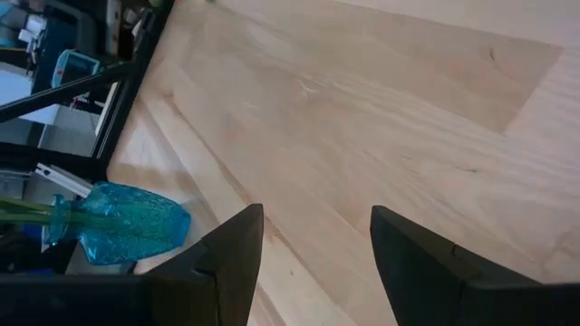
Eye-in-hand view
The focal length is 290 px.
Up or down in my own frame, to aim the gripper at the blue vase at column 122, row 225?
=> Move the gripper down.
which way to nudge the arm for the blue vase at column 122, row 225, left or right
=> Looks like left.
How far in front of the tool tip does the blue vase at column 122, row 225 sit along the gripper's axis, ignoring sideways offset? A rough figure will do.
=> About 0.15 m, forward only.
